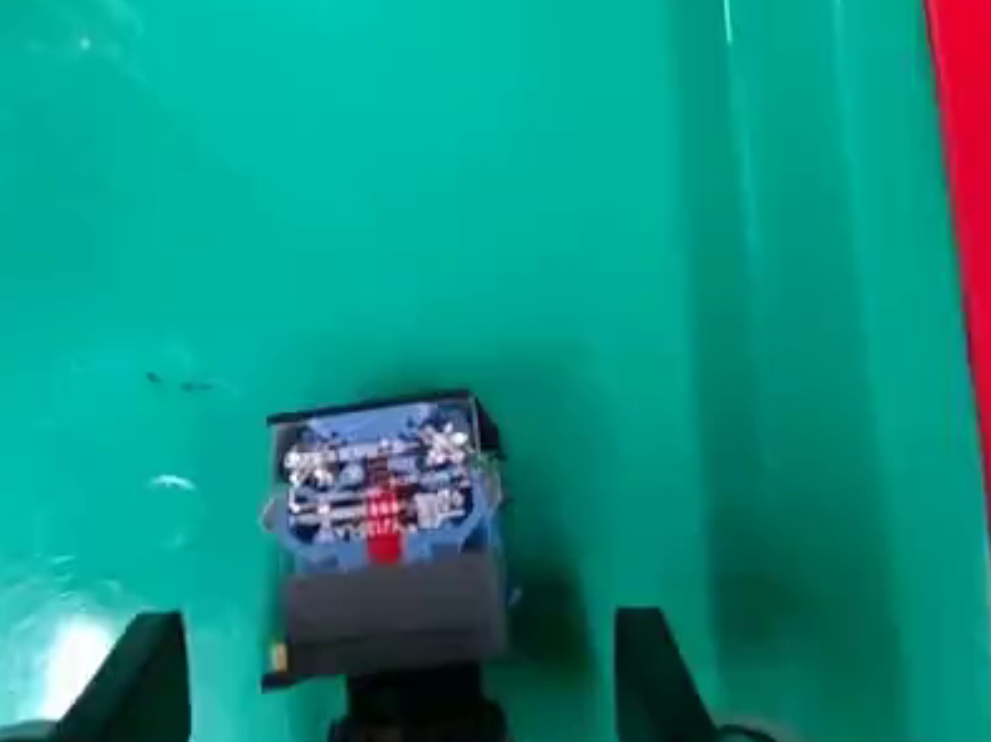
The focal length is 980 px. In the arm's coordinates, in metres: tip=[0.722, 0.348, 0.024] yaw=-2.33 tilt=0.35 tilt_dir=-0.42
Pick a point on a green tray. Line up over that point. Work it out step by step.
Green tray: pixel (282, 144)
Where the gripper would land: (407, 637)
Offset right in the picture ≈ -0.027 m
Offset up in the picture ≈ 0.090 m
Picture right, in the arm's axes = (cos(yaw), sin(yaw)) = (cos(-2.33), sin(-2.33)) = (-0.688, -0.725)
Picture up, in the arm's axes = (-sin(yaw), cos(yaw)) = (0.725, -0.688)
Move = offset right * picture right + offset up * picture up = -0.027 * (-0.688, -0.725) + 0.090 * (0.725, -0.688) = (0.084, -0.042) m
New position = tip + move = (0.722, 0.348) + (0.084, -0.042) = (0.806, 0.306) m
Length of the move = sqrt(0.084^2 + (-0.042)^2) = 0.094 m
Already lined up (within 0.02 m)? 0.094 >= 0.02, so no
